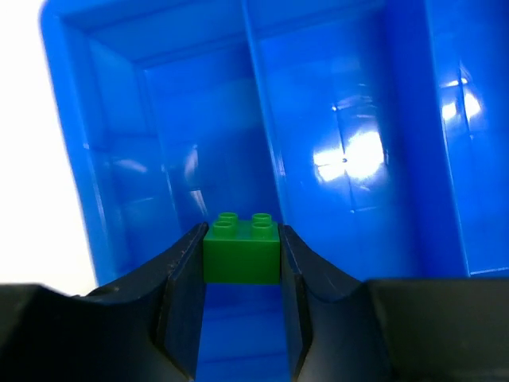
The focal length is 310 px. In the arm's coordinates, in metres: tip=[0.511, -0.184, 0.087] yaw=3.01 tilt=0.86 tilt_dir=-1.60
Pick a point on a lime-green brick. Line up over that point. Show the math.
Lime-green brick: at (241, 248)
Spot straight below the gripper: (243, 230)
Gap right in the picture ≈ 0.003 m
Gap up in the picture ≈ -0.004 m
Picture right, in the arm's axes = (cos(yaw), sin(yaw)) = (cos(3.01), sin(3.01)) = (-0.991, 0.131)
Picture up, in the arm's axes = (-sin(yaw), cos(yaw)) = (-0.131, -0.991)
Move = gap right × picture right + gap up × picture up = 0.003 × (-0.991, 0.131) + (-0.004) × (-0.131, -0.991) = (-0.002, 0.004) m
Goal = tip + move = (0.511, -0.184) + (-0.002, 0.004) = (0.509, -0.180) m
Length of the move = √((-0.002)² + 0.004²) = 0.004 m
Already lined up (within 0.02 m)? 0.004 < 0.02, so yes
